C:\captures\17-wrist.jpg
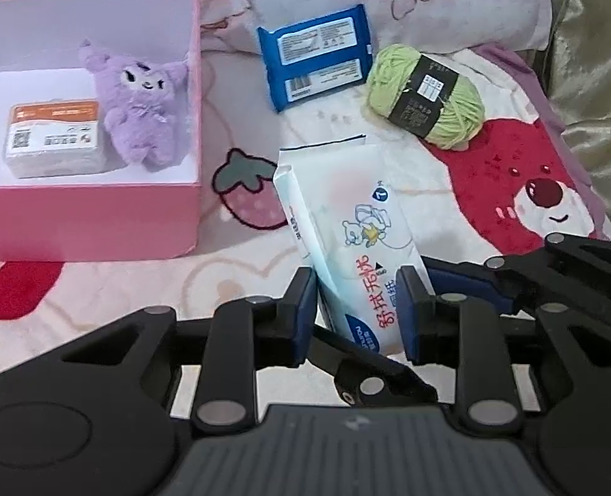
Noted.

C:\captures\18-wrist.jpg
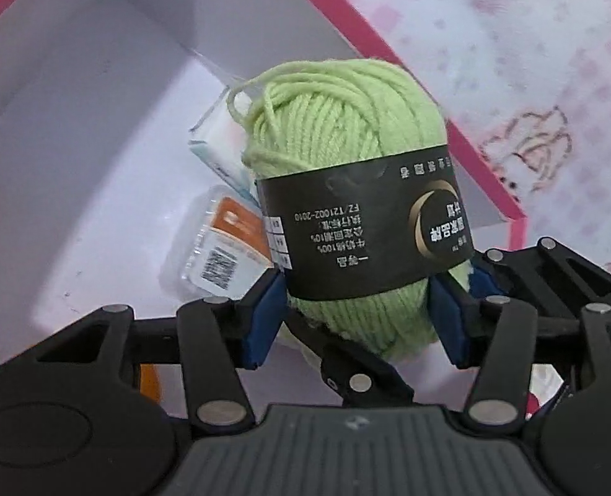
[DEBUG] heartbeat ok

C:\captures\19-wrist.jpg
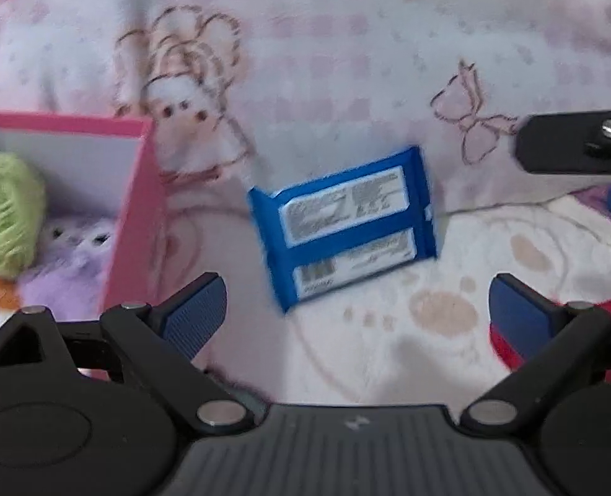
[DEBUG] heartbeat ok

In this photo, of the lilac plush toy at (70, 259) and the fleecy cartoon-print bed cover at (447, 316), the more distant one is the fleecy cartoon-print bed cover.
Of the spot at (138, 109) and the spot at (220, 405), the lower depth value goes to the spot at (220, 405).
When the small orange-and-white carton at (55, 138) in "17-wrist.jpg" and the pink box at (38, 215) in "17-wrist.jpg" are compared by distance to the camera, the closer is the pink box.
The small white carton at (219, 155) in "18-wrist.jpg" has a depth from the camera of 24.4 cm.
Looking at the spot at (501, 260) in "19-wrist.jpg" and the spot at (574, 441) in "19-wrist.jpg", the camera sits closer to the spot at (574, 441) in "19-wrist.jpg".
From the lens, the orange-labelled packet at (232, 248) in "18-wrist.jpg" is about 22.6 cm away.
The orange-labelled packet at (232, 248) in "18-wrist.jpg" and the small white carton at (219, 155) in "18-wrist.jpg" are 5.4 cm apart.
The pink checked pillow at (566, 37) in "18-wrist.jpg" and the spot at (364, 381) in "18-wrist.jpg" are 25.2 cm apart.
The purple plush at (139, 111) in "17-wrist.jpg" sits 34.7 cm from the camera.
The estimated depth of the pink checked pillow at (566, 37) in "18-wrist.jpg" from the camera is 24.3 cm.
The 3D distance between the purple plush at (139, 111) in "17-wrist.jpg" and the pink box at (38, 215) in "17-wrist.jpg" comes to 13.2 cm.
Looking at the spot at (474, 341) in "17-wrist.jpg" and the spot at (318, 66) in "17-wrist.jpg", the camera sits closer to the spot at (474, 341) in "17-wrist.jpg".
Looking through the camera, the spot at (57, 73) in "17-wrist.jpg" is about 38.7 cm away.
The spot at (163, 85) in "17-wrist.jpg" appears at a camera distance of 37.7 cm.
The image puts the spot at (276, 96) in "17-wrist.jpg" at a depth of 41.8 cm.
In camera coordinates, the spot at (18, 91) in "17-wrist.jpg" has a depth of 36.8 cm.
